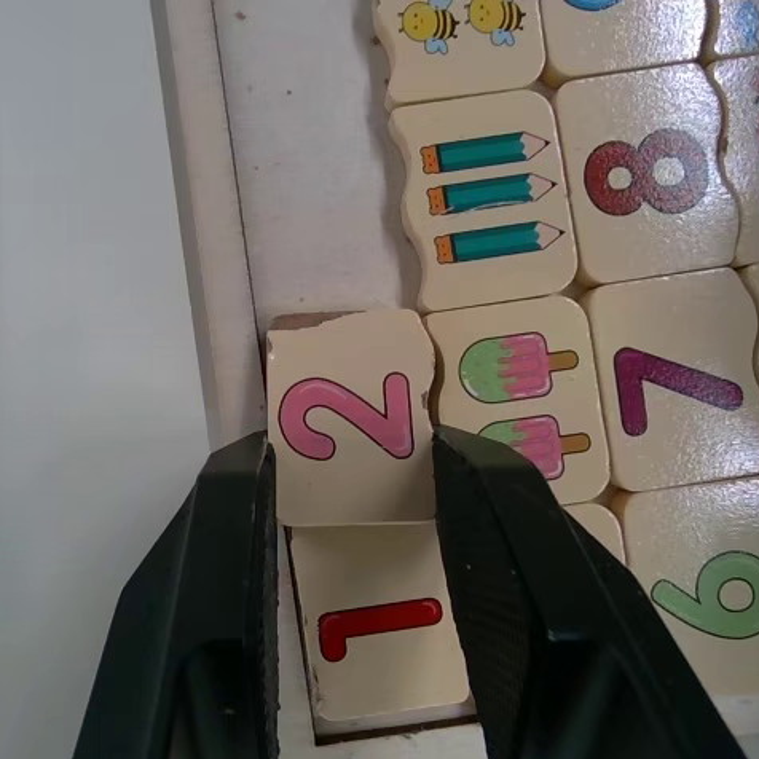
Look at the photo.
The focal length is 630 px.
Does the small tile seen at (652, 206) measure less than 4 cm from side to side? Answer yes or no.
yes
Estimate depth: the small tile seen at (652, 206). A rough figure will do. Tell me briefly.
From the lens, the small tile seen at (652, 206) is about 11 cm away.
